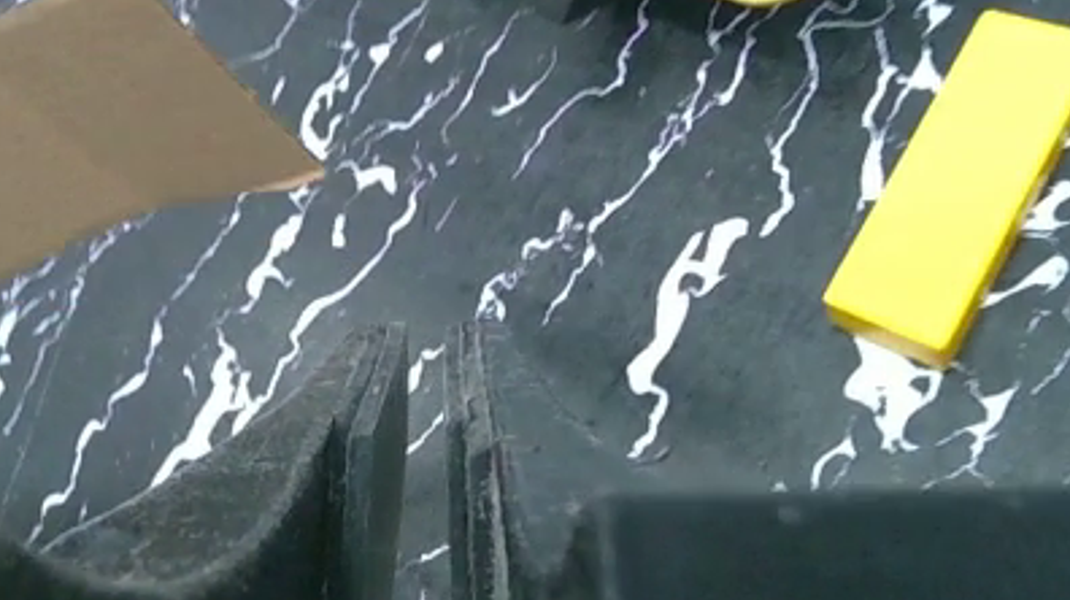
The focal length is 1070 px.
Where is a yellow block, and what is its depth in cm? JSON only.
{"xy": [968, 182], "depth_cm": 24.3}
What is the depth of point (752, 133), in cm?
28.7
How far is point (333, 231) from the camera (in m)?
0.33
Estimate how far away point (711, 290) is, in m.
0.27
